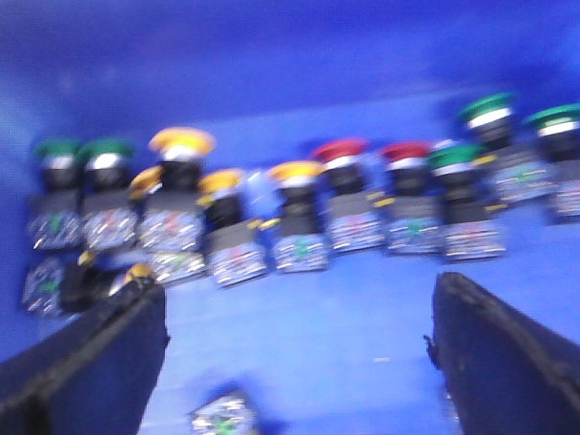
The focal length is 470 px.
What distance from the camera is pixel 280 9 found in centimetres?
25.0

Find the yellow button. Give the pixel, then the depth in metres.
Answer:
(297, 171), 0.317 metres

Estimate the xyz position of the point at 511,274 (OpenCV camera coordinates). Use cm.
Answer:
(15.2, 3.9, 32.3)

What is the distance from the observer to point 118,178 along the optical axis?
323 millimetres

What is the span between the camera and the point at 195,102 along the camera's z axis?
32.7 centimetres

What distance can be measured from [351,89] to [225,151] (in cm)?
10.5

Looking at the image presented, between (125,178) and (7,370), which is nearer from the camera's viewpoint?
(7,370)

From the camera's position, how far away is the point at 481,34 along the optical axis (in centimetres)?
29.5

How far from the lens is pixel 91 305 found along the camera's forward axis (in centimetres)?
31.0

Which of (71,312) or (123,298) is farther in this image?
(71,312)

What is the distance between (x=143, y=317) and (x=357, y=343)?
0.805ft

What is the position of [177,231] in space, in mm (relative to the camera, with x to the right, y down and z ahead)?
(-68, 8, 284)

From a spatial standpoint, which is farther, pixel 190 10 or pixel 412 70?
pixel 412 70

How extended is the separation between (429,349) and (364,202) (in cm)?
10.6

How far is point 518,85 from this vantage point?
13.91 inches

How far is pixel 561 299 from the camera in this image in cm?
31.6

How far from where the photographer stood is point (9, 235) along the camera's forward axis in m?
0.30

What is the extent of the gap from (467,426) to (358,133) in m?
0.28
